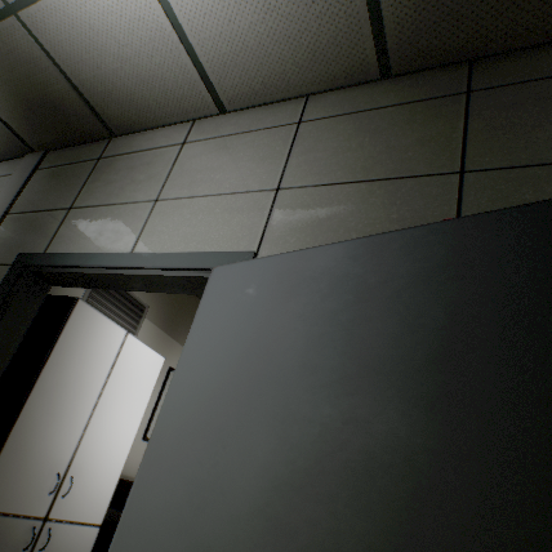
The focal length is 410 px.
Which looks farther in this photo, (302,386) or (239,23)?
(239,23)

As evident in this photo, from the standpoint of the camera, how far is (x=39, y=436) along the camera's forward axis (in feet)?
8.81

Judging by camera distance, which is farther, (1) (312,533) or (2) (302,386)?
(2) (302,386)

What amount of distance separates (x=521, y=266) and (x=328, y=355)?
52 cm

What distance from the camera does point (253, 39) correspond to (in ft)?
7.23

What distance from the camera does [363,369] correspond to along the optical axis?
113 centimetres

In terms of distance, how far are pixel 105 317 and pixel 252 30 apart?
7.53 ft

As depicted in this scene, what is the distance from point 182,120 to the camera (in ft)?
9.19

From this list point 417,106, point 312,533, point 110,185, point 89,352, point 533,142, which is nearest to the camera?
point 312,533

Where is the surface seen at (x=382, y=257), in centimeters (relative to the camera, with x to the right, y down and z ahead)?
(31, -6, 130)

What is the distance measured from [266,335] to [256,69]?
167cm

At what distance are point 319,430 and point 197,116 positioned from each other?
2293 millimetres

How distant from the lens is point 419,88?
7.03ft

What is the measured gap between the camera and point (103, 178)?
2.85 m

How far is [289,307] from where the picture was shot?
1.42m

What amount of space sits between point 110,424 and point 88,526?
0.78 metres

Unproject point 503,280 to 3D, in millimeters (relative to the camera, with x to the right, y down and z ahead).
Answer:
(528, 12, 1046)

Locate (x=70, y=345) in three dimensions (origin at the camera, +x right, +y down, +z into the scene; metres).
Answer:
(-1.54, 0.51, 2.90)

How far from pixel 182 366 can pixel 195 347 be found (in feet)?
0.30

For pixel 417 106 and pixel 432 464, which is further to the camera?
pixel 417 106

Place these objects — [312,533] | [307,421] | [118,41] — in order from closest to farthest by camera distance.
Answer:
[312,533], [307,421], [118,41]

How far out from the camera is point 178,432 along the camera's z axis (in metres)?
1.41

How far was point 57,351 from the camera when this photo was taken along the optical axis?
9.20 ft
